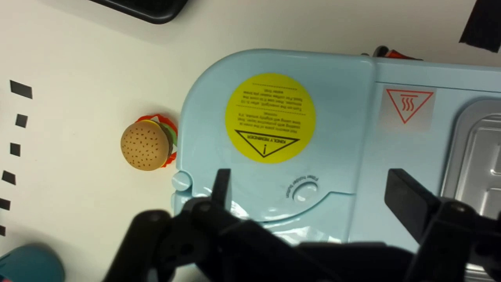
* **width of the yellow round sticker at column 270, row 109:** 6.5 cm
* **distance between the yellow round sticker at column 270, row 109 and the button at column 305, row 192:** 6.7 cm
